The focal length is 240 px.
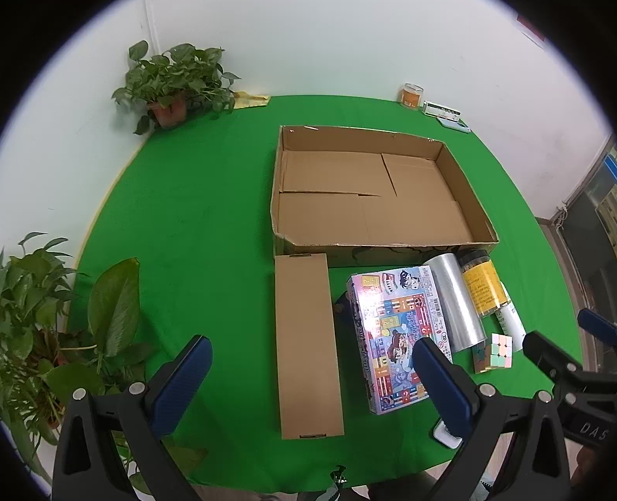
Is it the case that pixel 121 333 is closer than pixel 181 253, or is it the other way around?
pixel 121 333

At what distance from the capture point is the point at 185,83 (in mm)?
530

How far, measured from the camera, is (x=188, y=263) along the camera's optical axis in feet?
1.353

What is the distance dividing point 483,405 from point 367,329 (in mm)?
229

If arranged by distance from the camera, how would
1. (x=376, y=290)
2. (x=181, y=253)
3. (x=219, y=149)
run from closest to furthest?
(x=376, y=290) < (x=181, y=253) < (x=219, y=149)

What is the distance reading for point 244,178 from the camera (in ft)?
1.752

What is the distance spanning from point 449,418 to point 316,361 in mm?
238

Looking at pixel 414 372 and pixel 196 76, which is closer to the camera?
pixel 414 372

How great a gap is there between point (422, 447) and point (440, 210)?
49.3 cm

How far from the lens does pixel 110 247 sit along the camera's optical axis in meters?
0.429

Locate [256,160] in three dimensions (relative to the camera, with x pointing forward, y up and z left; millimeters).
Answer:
(572, 233, 134)

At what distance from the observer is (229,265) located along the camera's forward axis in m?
0.412

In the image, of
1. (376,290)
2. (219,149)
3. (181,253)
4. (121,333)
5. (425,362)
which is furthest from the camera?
(219,149)

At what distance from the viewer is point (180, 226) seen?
0.457m

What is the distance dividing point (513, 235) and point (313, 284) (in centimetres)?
57.7

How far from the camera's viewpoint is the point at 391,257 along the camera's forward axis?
0.384m

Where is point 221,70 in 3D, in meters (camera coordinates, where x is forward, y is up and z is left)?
(0.663, 0.680, 0.325)

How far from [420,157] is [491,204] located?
25.0 centimetres

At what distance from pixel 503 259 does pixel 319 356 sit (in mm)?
494

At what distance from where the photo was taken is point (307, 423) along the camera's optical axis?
0.239m

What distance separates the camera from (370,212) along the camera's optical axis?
479mm

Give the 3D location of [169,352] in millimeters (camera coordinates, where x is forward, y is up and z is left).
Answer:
(321, -167, 233)

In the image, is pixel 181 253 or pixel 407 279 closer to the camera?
pixel 407 279
